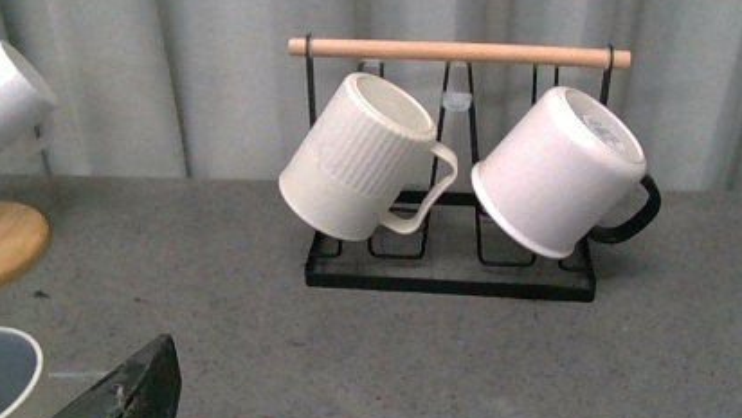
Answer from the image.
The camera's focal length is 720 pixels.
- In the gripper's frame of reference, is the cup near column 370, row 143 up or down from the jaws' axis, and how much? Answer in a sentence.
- The TCP, moving up or down in the gripper's frame to center on the cup near column 370, row 143, needs to go 14.1 centimeters down.
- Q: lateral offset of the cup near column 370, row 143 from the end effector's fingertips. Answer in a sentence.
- Laterally, the cup near column 370, row 143 lies away from the gripper tips by 3.0 centimeters to the left.
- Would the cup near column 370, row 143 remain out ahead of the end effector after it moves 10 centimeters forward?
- Yes
